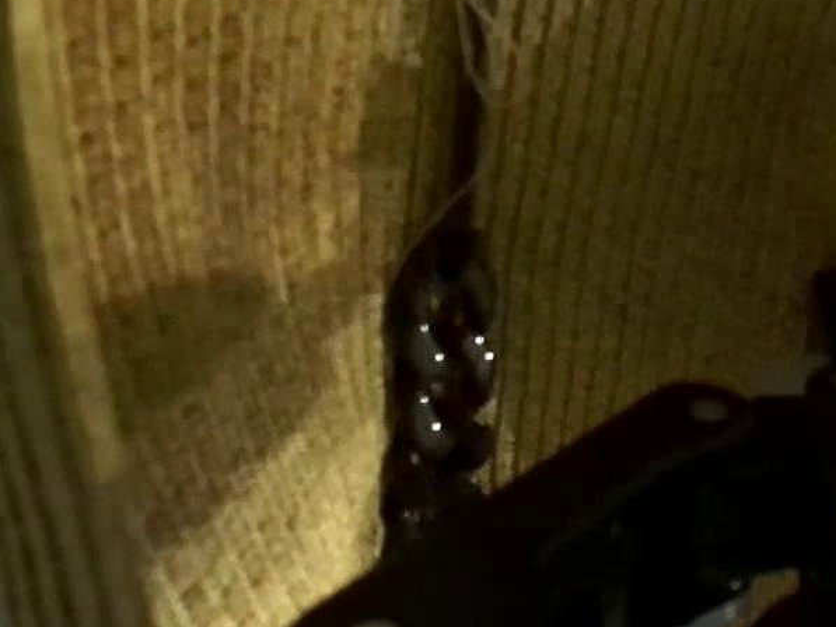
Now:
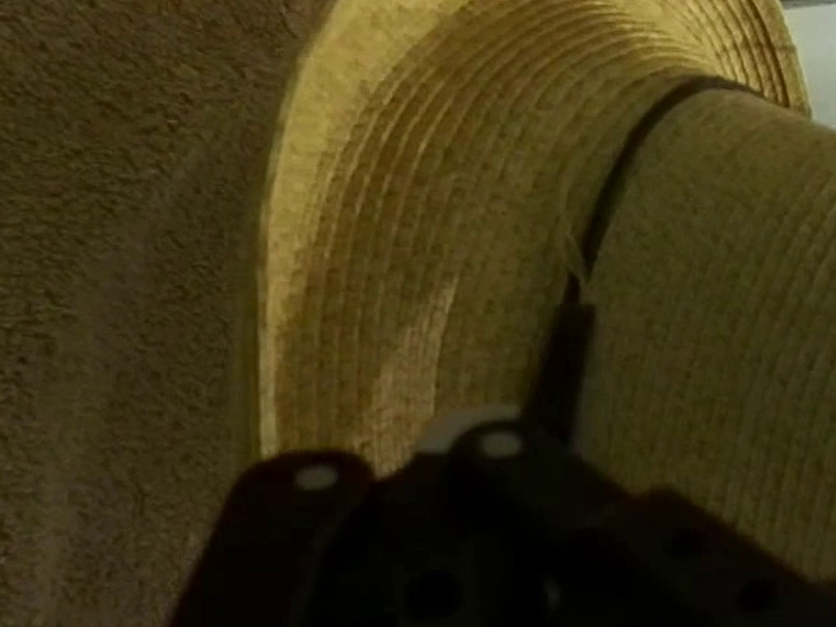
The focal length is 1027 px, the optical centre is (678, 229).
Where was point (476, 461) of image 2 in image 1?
on the gripper
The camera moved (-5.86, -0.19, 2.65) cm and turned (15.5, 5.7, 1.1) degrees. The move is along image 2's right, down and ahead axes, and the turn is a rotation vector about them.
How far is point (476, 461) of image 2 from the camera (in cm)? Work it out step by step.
Match in image 1: it moves with the camera, so can't triangulate
Estimated depth ≈ 11.0 cm
